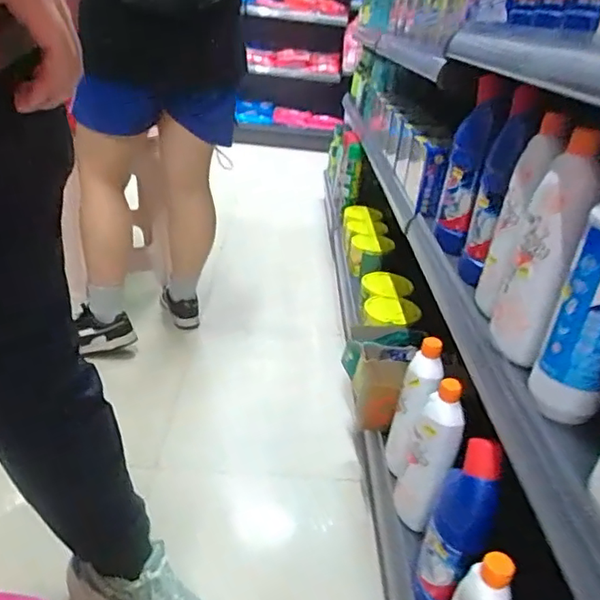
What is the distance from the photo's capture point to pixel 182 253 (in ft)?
5.03

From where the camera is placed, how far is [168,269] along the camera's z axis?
5.147 feet

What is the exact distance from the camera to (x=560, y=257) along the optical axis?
536mm

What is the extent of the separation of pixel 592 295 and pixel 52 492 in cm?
63.6

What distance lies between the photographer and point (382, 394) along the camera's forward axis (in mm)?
1026

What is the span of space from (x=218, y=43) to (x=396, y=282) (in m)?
0.71

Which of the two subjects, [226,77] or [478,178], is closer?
[478,178]

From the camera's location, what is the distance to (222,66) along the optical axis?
128.0 cm

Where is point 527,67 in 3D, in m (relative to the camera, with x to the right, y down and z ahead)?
(0.277, -0.281, 0.667)

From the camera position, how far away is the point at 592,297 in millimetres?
482

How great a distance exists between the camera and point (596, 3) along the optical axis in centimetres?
50.7

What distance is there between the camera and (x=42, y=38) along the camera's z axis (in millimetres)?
382

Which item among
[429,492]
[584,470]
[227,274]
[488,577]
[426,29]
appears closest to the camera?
[584,470]

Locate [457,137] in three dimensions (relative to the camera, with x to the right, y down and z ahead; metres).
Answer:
(0.266, -0.271, 0.920)

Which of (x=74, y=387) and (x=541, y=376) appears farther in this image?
(x=74, y=387)

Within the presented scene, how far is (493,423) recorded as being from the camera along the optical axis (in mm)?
595

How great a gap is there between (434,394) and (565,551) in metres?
0.34

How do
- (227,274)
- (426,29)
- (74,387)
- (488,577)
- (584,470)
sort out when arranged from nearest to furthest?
1. (584,470)
2. (488,577)
3. (74,387)
4. (426,29)
5. (227,274)

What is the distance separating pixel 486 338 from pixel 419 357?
181 mm

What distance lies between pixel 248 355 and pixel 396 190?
1.01 meters

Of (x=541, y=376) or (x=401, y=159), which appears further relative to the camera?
(x=401, y=159)

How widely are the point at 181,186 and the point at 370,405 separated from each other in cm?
77.7

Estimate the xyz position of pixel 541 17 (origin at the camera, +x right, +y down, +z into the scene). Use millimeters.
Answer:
(276, -320, 629)
